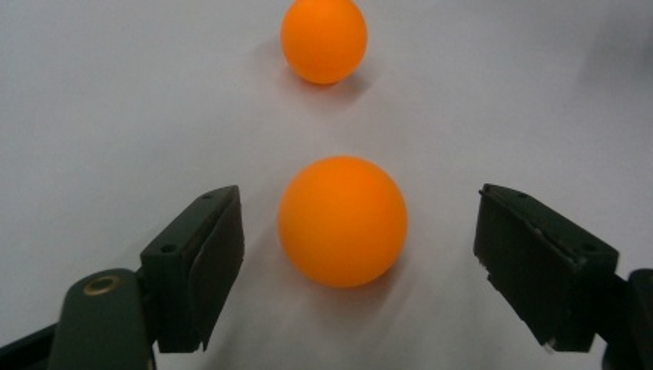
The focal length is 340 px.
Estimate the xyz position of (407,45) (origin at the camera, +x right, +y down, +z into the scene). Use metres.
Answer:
(0.047, -0.082, 0.196)

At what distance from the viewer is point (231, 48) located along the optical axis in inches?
6.91

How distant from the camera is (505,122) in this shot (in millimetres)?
171

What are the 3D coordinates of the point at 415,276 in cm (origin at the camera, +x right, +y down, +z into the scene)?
(3.2, 3.3, 12.1)

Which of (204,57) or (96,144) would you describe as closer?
(96,144)

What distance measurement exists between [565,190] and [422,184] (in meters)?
0.07

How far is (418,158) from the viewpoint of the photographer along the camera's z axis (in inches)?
5.96

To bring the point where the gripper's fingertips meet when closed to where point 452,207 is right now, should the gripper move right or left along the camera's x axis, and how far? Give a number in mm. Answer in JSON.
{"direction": "right", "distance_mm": 43}

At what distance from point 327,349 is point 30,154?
133 millimetres

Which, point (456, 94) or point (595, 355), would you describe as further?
point (456, 94)

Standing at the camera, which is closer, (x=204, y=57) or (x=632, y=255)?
(x=632, y=255)

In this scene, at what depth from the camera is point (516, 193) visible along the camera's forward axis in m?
0.09

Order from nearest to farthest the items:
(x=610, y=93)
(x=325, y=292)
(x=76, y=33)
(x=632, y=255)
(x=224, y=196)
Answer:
(x=224, y=196), (x=325, y=292), (x=632, y=255), (x=76, y=33), (x=610, y=93)

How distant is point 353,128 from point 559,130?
0.364 ft

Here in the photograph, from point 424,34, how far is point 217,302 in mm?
194

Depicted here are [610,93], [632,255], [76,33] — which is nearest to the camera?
[632,255]

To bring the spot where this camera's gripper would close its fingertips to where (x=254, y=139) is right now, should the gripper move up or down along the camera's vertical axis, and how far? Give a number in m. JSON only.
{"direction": "up", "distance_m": 0.027}

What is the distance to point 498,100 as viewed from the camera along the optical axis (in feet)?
0.59

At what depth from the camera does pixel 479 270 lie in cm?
12.6

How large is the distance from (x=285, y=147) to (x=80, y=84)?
3.87 inches

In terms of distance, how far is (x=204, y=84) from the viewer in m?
0.16

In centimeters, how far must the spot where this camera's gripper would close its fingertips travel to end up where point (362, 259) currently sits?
2.5

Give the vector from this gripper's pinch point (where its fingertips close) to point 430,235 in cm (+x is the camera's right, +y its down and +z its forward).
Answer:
(3.1, 1.2, 1.8)

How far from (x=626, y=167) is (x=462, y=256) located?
0.361 feet

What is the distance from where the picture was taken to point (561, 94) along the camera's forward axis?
0.19m

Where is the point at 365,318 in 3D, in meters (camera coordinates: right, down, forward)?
(0.013, 0.044, 0.112)

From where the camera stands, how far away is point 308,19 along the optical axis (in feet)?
0.46
